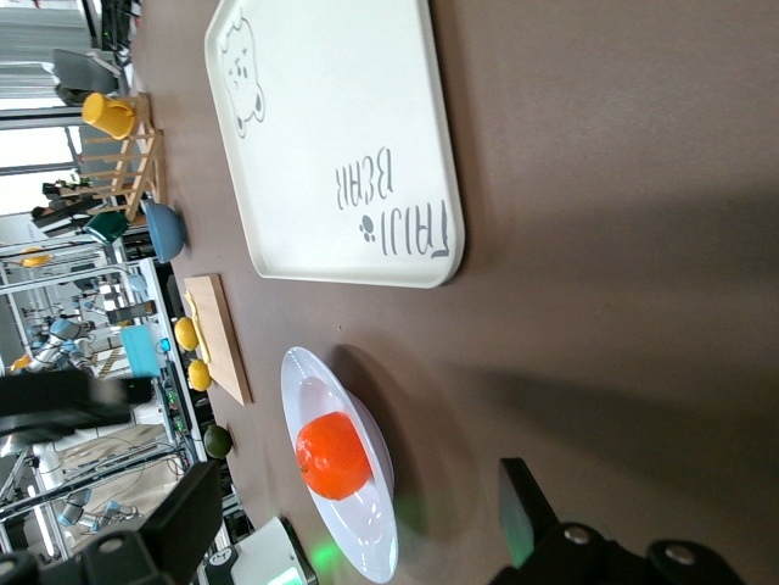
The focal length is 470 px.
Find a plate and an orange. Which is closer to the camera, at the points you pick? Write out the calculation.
Plate: pixel (360, 523), depth ≈ 44.2 cm
Orange: pixel (334, 463), depth ≈ 39.1 cm
Depths: 39.1 < 44.2
Closer to the camera: orange
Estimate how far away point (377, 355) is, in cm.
37.5
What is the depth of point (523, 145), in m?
0.206
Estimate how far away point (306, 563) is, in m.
0.785
